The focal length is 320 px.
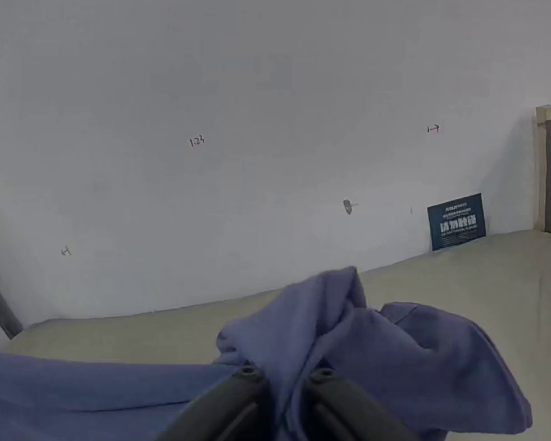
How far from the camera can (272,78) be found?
73.4 centimetres

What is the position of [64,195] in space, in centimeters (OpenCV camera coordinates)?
(-69.8, -8.1, 91.1)

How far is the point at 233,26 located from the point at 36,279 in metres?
1.212

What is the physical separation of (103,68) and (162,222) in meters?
0.480

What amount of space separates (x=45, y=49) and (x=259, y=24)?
67.7 centimetres

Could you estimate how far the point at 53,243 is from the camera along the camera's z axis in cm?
99.5

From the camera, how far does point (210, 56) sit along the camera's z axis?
72.3 centimetres

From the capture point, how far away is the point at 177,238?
3.028 ft

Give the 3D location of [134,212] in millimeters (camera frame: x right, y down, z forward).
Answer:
(-426, -23, 906)

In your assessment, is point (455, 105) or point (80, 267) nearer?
point (455, 105)

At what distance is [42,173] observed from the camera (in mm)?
891

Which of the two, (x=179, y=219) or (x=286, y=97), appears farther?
(x=179, y=219)

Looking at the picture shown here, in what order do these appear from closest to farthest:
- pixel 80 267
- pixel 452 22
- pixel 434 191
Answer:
pixel 452 22 → pixel 434 191 → pixel 80 267

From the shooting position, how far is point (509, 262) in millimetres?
649

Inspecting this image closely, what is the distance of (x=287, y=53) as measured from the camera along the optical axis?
2.319 ft

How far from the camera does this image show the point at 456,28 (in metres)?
0.627

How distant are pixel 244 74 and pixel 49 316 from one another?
128.2cm

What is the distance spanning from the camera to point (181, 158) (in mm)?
831

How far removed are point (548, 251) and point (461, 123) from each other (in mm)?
408

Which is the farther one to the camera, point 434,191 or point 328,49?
point 434,191

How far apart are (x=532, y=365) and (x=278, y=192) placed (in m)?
0.704

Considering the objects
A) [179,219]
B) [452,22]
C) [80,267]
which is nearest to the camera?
[452,22]

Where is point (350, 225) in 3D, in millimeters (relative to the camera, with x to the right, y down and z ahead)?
(206, 14, 863)
